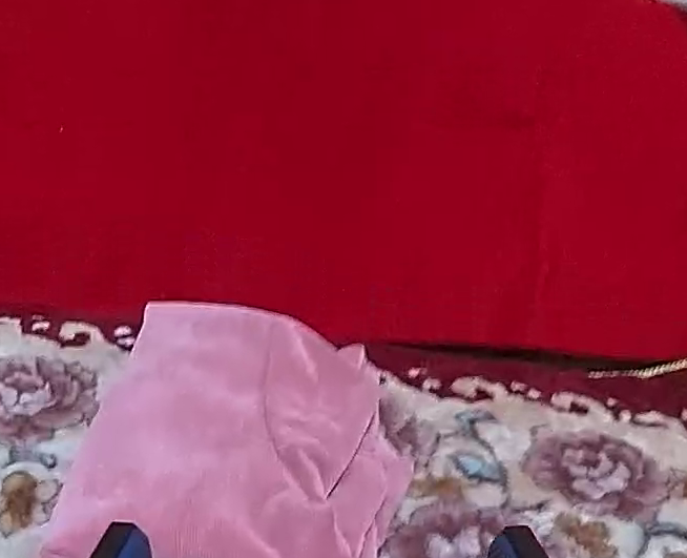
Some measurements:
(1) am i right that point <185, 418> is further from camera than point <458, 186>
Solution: no
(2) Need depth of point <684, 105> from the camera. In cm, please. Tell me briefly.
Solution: Approximately 77.6cm.
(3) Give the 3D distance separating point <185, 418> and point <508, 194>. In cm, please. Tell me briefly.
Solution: About 49.2cm apart.
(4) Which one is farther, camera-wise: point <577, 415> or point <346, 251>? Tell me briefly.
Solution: Farther: point <346, 251>
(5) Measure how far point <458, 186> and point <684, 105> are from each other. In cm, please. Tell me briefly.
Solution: Estimated: 35.8cm.
